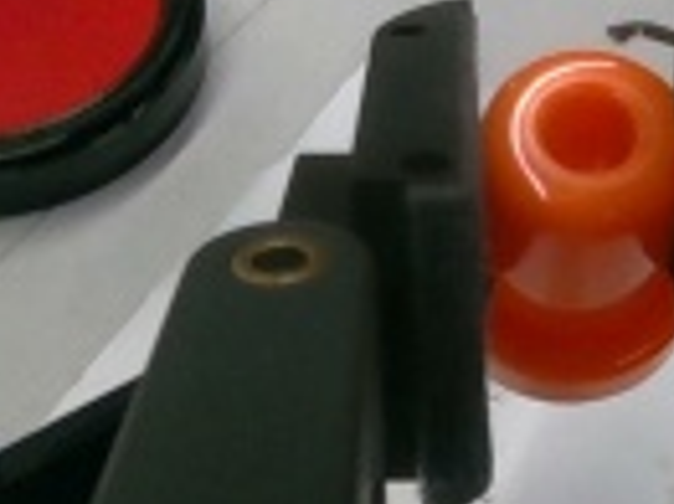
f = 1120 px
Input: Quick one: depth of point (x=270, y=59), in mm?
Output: 198 mm
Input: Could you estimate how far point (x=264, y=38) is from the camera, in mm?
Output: 200 mm
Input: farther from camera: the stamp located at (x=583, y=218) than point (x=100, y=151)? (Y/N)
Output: N
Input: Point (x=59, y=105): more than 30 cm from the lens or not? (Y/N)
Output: N
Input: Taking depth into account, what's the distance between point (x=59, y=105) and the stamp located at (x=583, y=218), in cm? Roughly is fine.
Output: 11 cm
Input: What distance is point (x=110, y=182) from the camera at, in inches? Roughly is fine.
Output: 7 in
